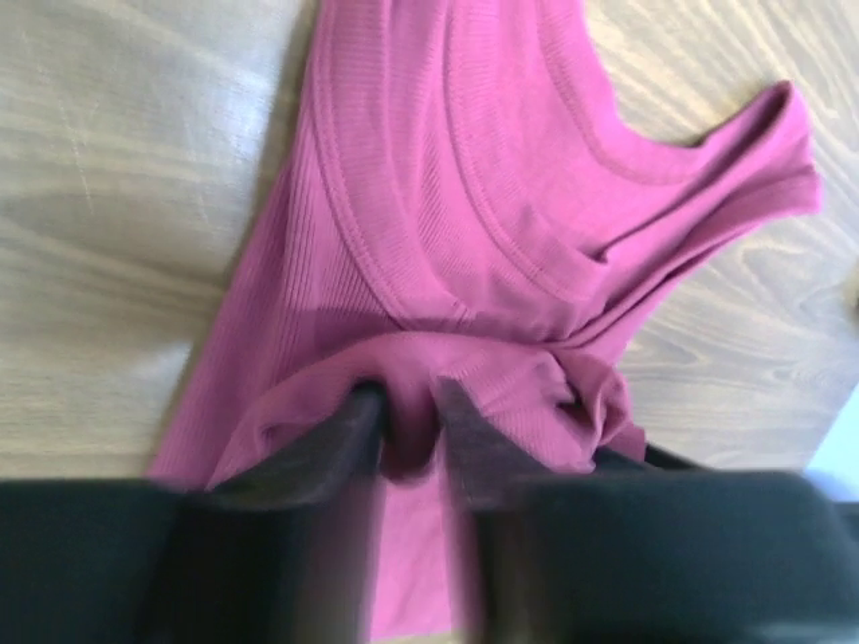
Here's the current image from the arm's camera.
Distance from the claw tips to the ribbed cloth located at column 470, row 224 is estimated at 0.07 m.
